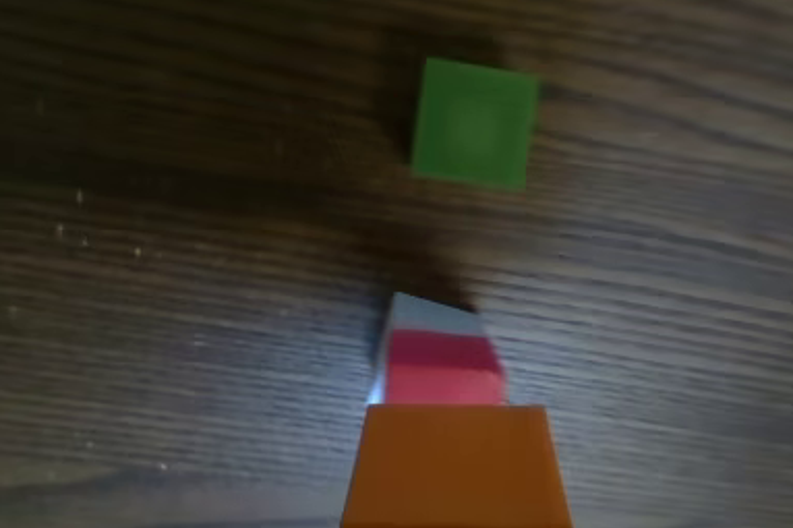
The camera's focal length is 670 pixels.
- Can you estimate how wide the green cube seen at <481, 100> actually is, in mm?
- Just about 25 mm.
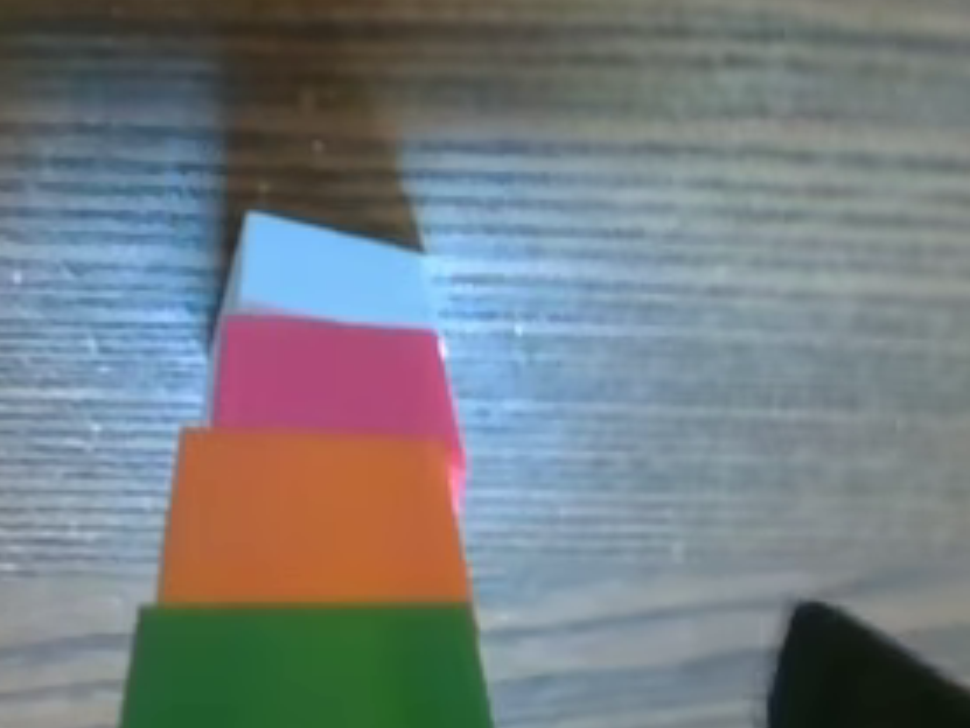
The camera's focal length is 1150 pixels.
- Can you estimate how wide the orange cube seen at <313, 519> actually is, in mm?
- Just about 24 mm.
